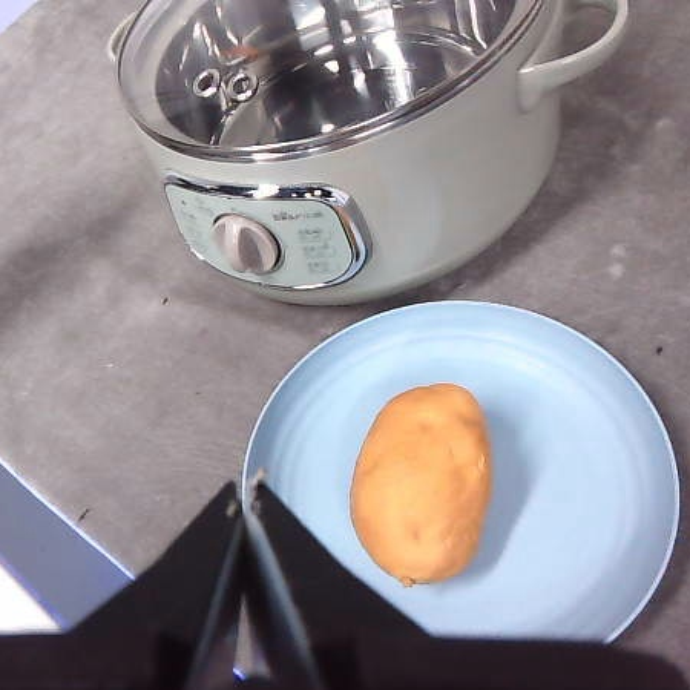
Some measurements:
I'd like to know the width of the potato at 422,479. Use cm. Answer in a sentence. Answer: For the potato at 422,479, the width is 6.1 cm.
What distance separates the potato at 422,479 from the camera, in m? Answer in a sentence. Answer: The camera sees the potato at 422,479 at a depth of 0.298 m.
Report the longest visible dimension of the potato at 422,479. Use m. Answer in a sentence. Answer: The longest visible dimension of the potato at 422,479 is 0.087 m.
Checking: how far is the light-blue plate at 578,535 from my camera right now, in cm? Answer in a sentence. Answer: Seen from the camera, the light-blue plate at 578,535 lies at a depth of 31.9 cm.
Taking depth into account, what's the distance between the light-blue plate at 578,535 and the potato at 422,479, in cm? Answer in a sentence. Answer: A string stretched from the light-blue plate at 578,535 to the potato at 422,479 would measure 8.4 cm.
